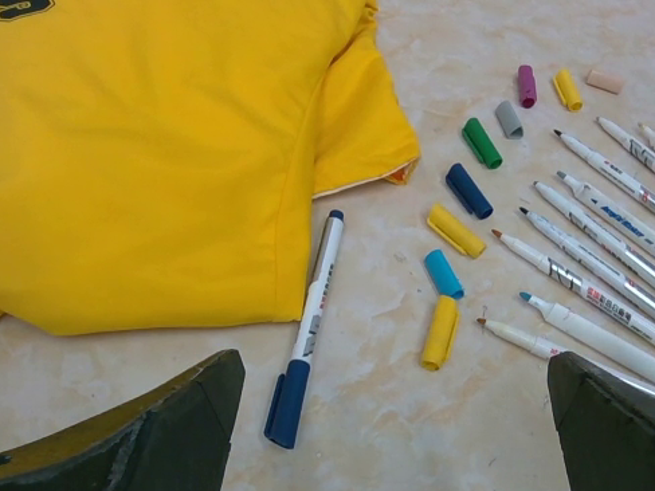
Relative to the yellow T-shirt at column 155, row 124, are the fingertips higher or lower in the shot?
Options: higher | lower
lower
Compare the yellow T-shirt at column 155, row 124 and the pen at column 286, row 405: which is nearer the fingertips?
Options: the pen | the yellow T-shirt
the pen
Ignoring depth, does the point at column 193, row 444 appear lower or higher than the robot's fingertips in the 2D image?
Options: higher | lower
lower
